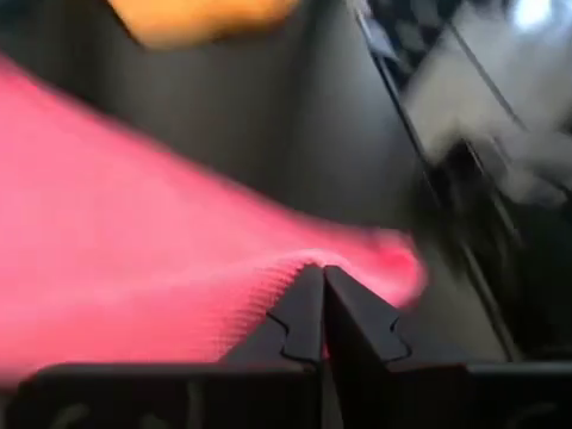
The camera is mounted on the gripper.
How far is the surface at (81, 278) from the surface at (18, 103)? It comes to 13.1 cm.
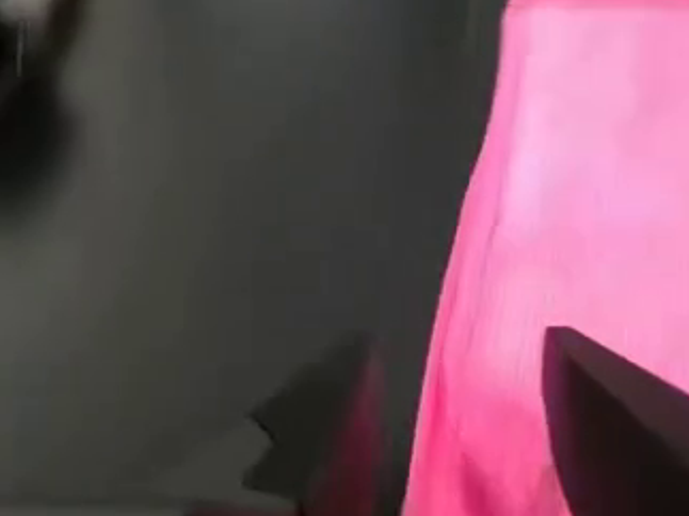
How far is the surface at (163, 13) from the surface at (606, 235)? It comes to 14.1 cm.
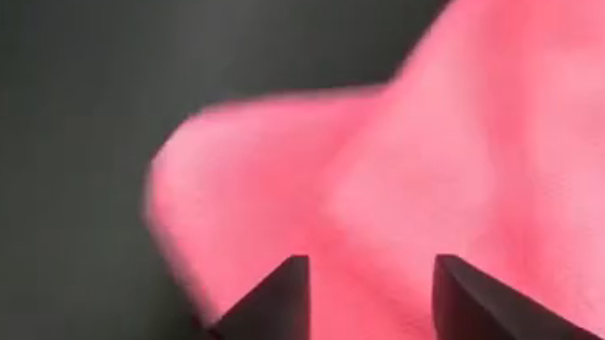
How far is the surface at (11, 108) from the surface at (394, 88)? It comes to 10.8 cm.
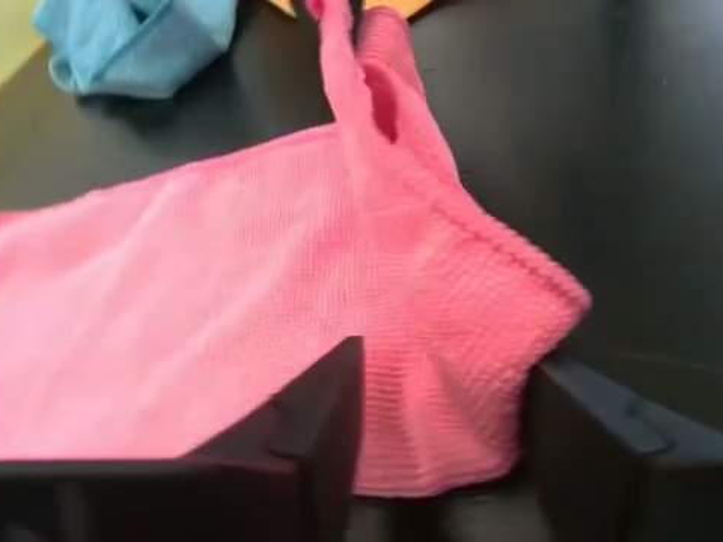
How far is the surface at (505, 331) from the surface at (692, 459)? It comes to 4.2 cm.
